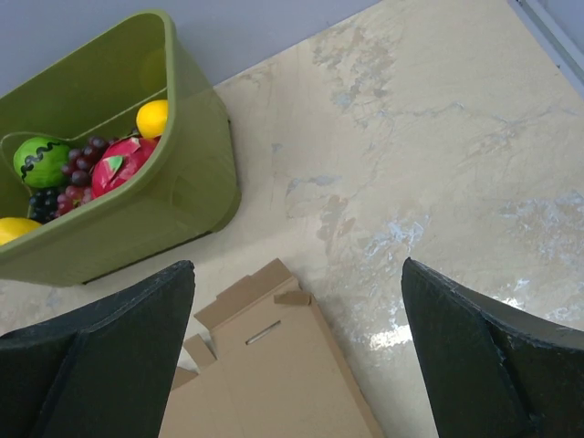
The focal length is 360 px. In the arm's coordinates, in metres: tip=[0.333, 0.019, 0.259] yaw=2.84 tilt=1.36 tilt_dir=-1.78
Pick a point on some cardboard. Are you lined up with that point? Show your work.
Cardboard: at (275, 378)
Going straight down, the gripper lands at: (397, 344)
Gap right in the picture: about -0.132 m
Gap up in the picture: about -0.027 m
Picture right, in the arm's axes = (cos(yaw), sin(yaw)) = (cos(2.84), sin(2.84)) = (-0.955, 0.297)
Picture up, in the arm's axes = (-sin(yaw), cos(yaw)) = (-0.297, -0.955)
Move = gap right * picture right + gap up * picture up = -0.132 * (-0.955, 0.297) + (-0.027) * (-0.297, -0.955) = (0.134, -0.013) m
Target = tip + move = (0.333, 0.019) + (0.134, -0.013) = (0.467, 0.006) m
Length of the move = sqrt(0.134^2 + (-0.013)^2) = 0.135 m
Lined up (within 0.02 m)? 0.135 >= 0.02, so no
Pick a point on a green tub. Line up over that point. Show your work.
Green tub: at (183, 196)
Going straight down, the gripper lands at: (397, 344)
Gap right in the picture: about -0.190 m
Gap up in the picture: about 0.149 m
Picture right, in the arm's axes = (cos(yaw), sin(yaw)) = (cos(2.84), sin(2.84)) = (-0.955, 0.297)
Picture up, in the arm's axes = (-sin(yaw), cos(yaw)) = (-0.297, -0.955)
Move = gap right * picture right + gap up * picture up = -0.190 * (-0.955, 0.297) + 0.149 * (-0.297, -0.955) = (0.137, -0.199) m
Target = tip + move = (0.333, 0.019) + (0.137, -0.199) = (0.470, -0.180) m
Length of the move = sqrt(0.137^2 + (-0.199)^2) = 0.242 m
Lined up before the move (within 0.02 m)? 0.242 >= 0.02, so no
